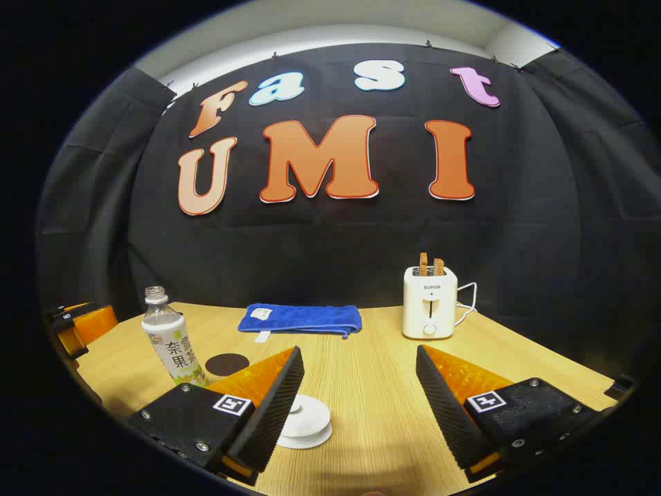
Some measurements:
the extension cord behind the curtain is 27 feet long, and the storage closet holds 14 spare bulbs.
Operator: Checking: how far is the spot at pixel (x=421, y=187) from my camera right now?
Robot: From the viewpoint of this photo, the spot at pixel (x=421, y=187) is 624 mm away.
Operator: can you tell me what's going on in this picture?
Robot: a gripper's two jaws reach over a table with a few household items on it, in front of a dark backdrop with big colorful letters.
Operator: From where this photo was taken, how far away is the point located at (x=307, y=418)?
Robot: Seen from the camera, the point located at (x=307, y=418) lies at a depth of 154 mm.
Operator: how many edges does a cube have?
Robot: 12 edges
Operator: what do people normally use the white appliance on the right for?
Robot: toasting bread
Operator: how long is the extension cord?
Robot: 27 feet
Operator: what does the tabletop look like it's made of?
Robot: it looks like it's made of light-colored wood.
Operator: Checking: how far is the spot at pixel (x=237, y=405) from my camera right now?
Robot: Seen from the camera, the spot at pixel (x=237, y=405) lies at a depth of 63 mm.
Operator: distance camera the white toaster located at (x=429, y=310)
Robot: In camera coordinates, the white toaster located at (x=429, y=310) has a depth of 420 mm.
